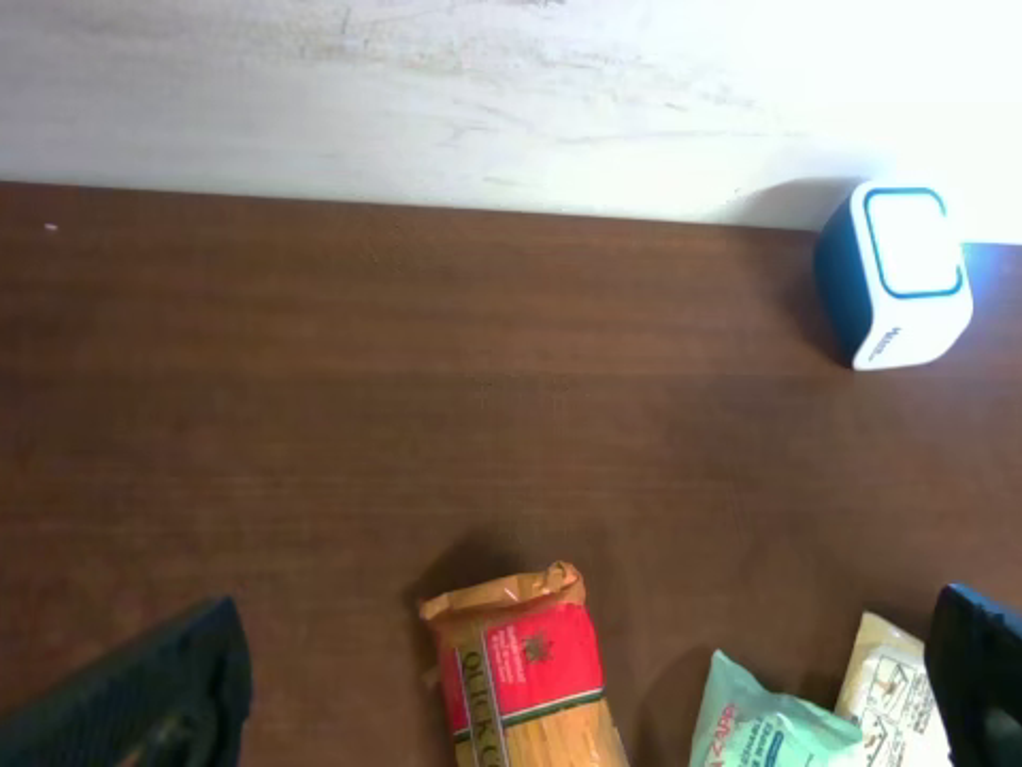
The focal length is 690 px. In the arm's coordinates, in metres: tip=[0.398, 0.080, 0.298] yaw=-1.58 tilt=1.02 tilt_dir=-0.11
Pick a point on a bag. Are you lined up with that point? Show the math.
Bag: at (520, 670)
Going straight down, the gripper lands at: (482, 764)
Error right in the image ~ 0.013 m
Error up in the image ~ 0.039 m
Image right, in the arm's axes = (cos(yaw), sin(yaw)) = (cos(-1.58), sin(-1.58)) = (-0.009, -1.000)
Image up, in the arm's axes = (-sin(yaw), cos(yaw)) = (1.000, -0.009)
Move = error right * image right + error up * image up = 0.013 * (-0.009, -1.000) + 0.039 * (1.000, -0.009) = (0.039, -0.013) m
New position = tip + move = (0.398, 0.080) + (0.039, -0.013) = (0.437, 0.067) m
Distance to move = sqrt(0.039**2 + (-0.013)**2) = 0.041 m
Lined up (within 0.02 m)? 0.041 >= 0.02, so no
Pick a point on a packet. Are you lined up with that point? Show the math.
Packet: at (763, 727)
Going straight down, the gripper lands at: (482, 764)
Error right in the image ~ 0.142 m
Error up in the image ~ 0.018 m
Image right, in the arm's axes = (cos(yaw), sin(yaw)) = (cos(-1.58), sin(-1.58)) = (-0.009, -1.000)
Image up, in the arm's axes = (-sin(yaw), cos(yaw)) = (1.000, -0.009)
Move = error right * image right + error up * image up = 0.142 * (-0.009, -1.000) + 0.018 * (1.000, -0.009) = (0.017, -0.142) m
New position = tip + move = (0.398, 0.080) + (0.017, -0.142) = (0.415, -0.062) m
Distance to move = sqrt(0.017**2 + (-0.142)**2) = 0.143 m
Lined up (within 0.02 m)? 0.143 >= 0.02, so no
